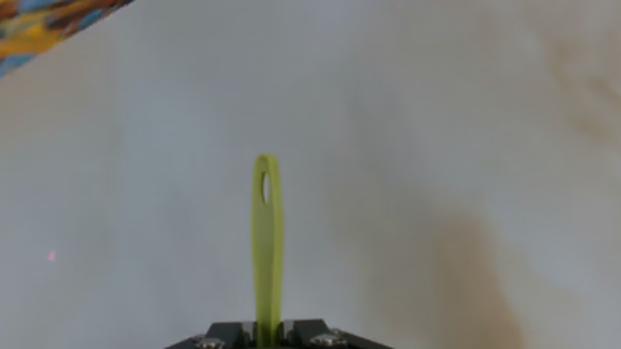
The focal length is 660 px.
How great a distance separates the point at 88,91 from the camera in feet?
1.095

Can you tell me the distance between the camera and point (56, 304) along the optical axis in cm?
33.3

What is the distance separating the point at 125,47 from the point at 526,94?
0.204 meters

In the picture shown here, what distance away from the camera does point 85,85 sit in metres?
0.334

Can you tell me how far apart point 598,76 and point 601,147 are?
3.5 centimetres

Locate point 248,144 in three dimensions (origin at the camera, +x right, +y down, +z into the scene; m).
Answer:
(-0.031, -0.015, 0.335)

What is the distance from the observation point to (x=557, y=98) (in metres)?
0.338

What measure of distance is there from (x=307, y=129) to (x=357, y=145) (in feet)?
0.087

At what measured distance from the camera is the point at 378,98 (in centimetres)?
33.6

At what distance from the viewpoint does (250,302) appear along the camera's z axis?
335 millimetres

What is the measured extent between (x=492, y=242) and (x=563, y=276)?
38 millimetres

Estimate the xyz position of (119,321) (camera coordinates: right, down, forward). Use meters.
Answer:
(-0.097, 0.075, 0.334)

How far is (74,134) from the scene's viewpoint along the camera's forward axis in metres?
0.333

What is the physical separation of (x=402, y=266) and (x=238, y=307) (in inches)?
3.36

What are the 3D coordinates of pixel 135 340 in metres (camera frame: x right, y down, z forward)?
(-0.089, 0.085, 0.334)

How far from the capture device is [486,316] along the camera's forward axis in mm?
338

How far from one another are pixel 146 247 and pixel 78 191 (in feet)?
0.147

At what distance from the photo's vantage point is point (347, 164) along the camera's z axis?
33.6 centimetres
